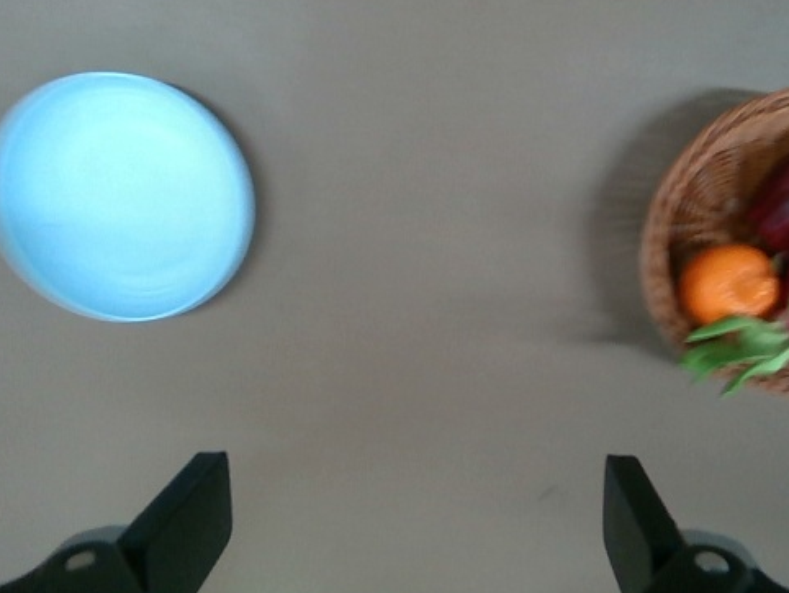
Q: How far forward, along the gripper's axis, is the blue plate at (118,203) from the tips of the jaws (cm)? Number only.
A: 35.5
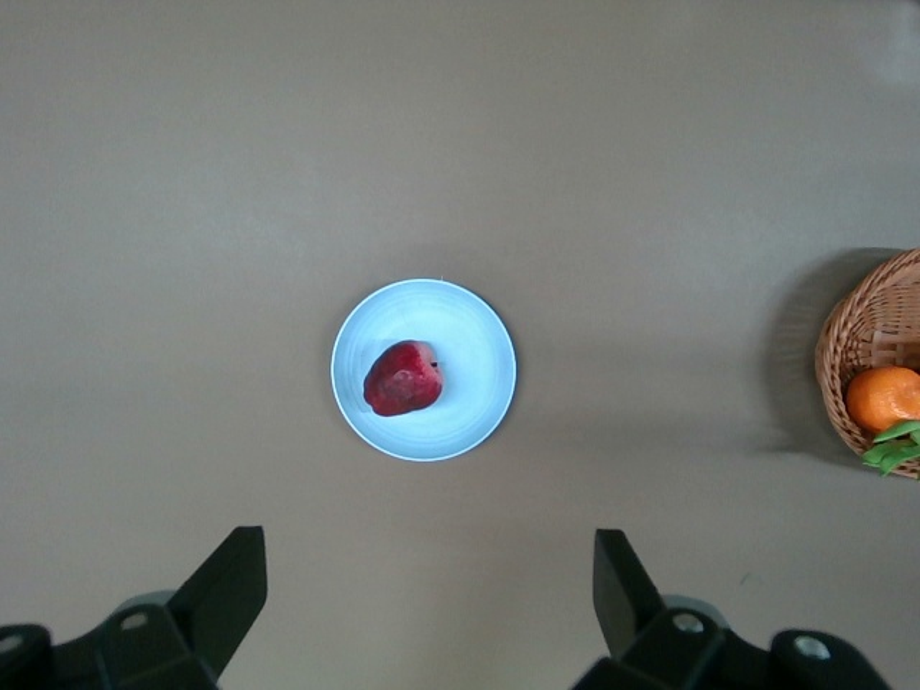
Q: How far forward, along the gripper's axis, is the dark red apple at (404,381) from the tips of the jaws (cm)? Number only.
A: 39.6
